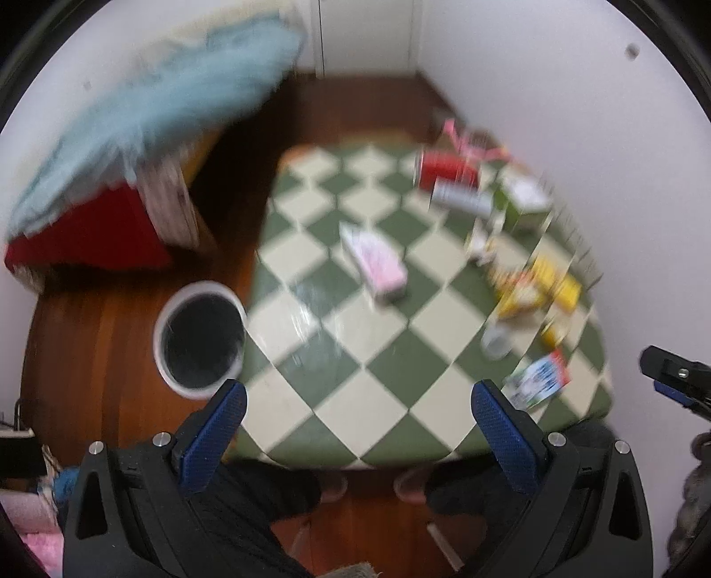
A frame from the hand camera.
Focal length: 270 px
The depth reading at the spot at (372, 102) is 147.6 centimeters.
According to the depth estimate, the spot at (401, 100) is 151.8 centimeters from the camera.
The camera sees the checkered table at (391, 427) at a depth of 27.9 centimeters.
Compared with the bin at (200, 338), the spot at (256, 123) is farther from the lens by 79.3 centimeters.
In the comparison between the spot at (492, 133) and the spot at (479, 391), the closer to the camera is the spot at (479, 391).
